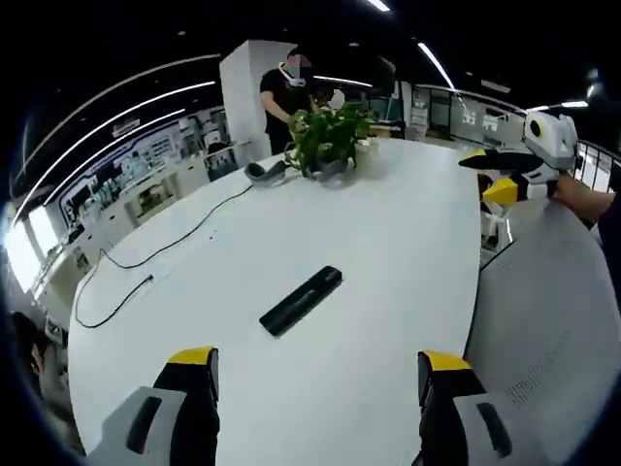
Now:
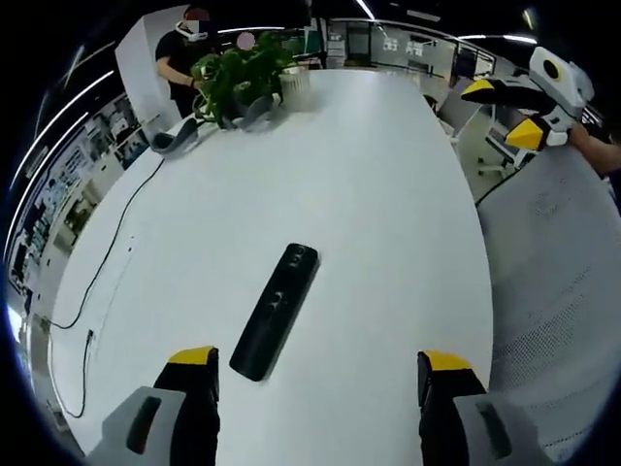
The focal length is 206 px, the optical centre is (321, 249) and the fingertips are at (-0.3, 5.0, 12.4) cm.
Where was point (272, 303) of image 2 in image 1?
[302, 295]
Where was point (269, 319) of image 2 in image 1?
[296, 303]
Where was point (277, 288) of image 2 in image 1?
[309, 287]
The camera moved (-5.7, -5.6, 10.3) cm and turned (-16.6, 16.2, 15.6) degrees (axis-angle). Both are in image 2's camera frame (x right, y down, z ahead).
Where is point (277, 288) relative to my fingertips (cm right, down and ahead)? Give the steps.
Match in image 1: (309, 287)
Lens distortion: small
Without the rotation = (309, 287) rotated by (16.6, -16.2, -15.6) degrees = (252, 238)
Shift in y = 238 - 288 = -50 px
Pixels from centre = 238 - 249 = -11 px
Depth = (focal length * move down - pixels from centre * move ahead) / shift = (206 * (-5.6) - (-11) * 10.3) / (-50) = (-1153.6 - (-113.3)) / (-50) = -1040.3 / (-50) = 20.8 cm
Right of the camera: about -4.6 cm
Down from the camera: about 4.1 cm
Offset = (right, down, depth) - fingertips = (-4.6, 4.1, 20.8) - (-0.3, 5.0, 12.4) = (-4.3, -0.9, 8.4) cm
Is that point where the fingertips would close? no
